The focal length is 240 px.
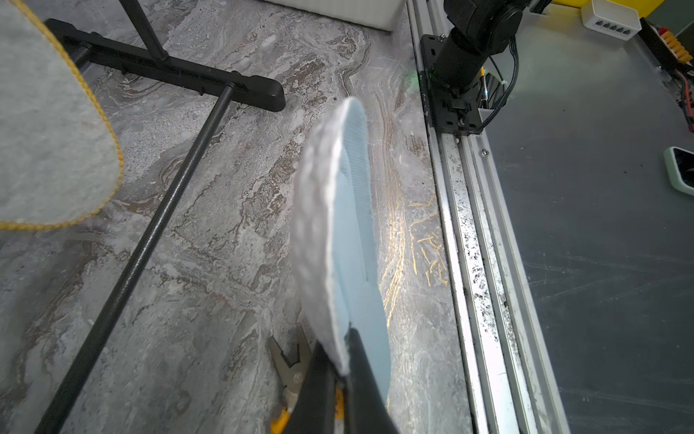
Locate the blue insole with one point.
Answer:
(338, 225)

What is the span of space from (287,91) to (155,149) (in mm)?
177

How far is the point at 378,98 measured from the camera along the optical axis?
361 mm

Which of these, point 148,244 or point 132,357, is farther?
point 148,244

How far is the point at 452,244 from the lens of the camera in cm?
28.2

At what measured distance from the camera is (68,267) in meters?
0.222

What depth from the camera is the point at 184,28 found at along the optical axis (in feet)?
1.198

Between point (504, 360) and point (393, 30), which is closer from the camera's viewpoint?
point (504, 360)

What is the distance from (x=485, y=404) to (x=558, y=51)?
60.0 cm

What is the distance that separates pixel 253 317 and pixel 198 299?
0.054 meters

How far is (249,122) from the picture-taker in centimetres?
31.3

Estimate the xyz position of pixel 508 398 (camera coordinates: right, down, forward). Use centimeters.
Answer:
(15.5, 16.8, 22.6)

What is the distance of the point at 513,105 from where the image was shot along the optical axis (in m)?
0.393

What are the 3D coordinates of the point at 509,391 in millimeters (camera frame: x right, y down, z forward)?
(157, 164, 228)

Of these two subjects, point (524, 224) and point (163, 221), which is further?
point (524, 224)

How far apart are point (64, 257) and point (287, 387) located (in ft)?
0.769

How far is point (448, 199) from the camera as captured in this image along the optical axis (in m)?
0.312

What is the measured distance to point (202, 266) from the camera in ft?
0.779
